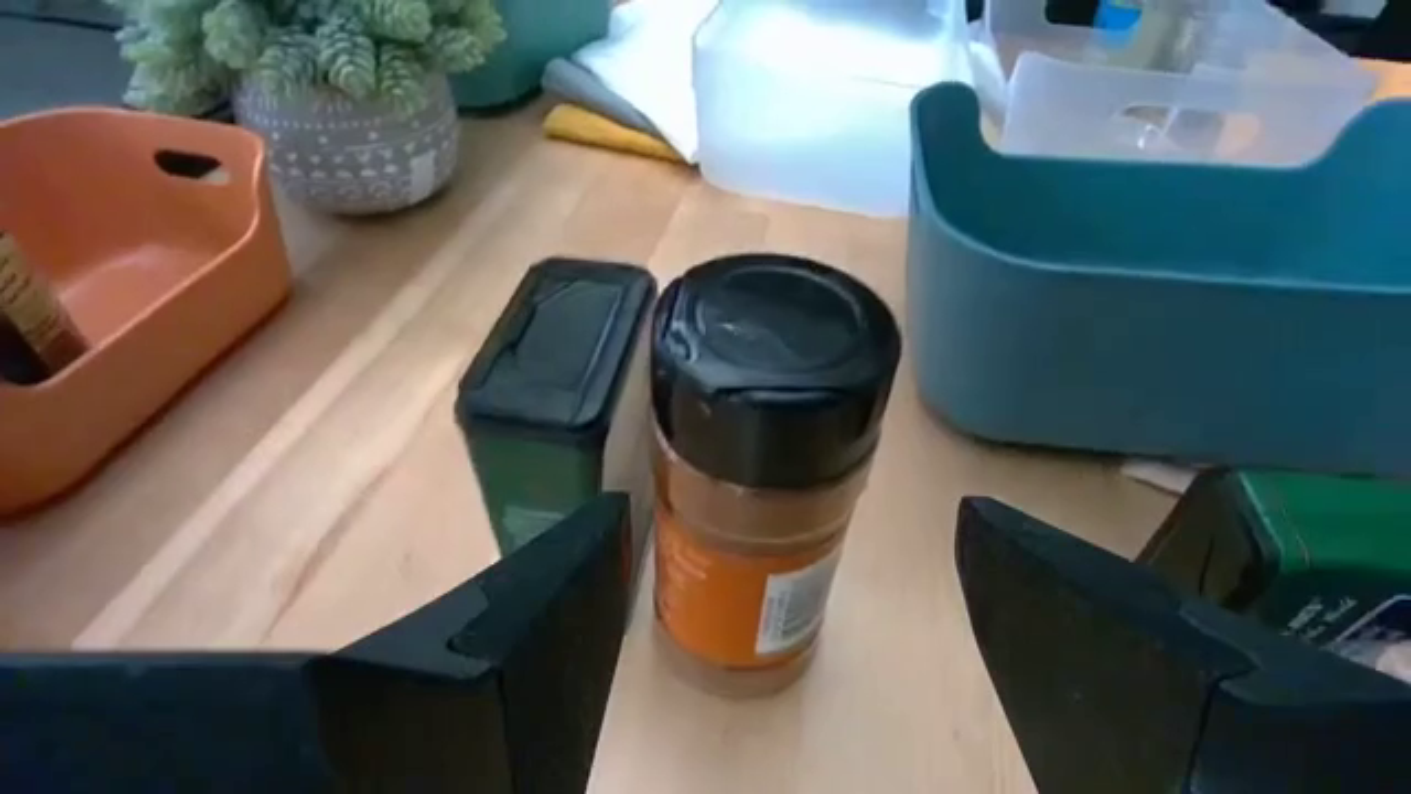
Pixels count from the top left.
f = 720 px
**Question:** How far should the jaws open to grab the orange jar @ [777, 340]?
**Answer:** Just about 4.0 centimeters.

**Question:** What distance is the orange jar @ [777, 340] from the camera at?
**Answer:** The camera is 12.2 centimeters from the orange jar @ [777, 340].

